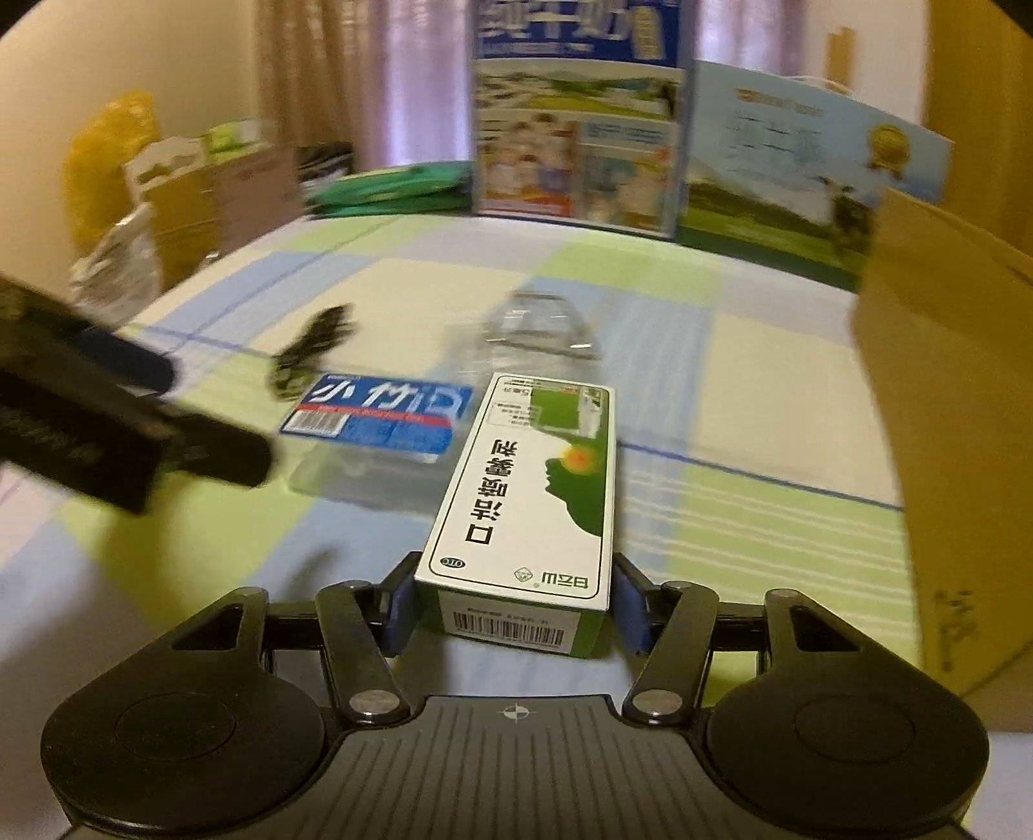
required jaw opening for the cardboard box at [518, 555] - 4.8 cm
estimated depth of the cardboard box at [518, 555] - 12.3 cm
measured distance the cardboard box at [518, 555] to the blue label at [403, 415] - 8.7 cm
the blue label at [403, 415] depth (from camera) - 18.7 cm
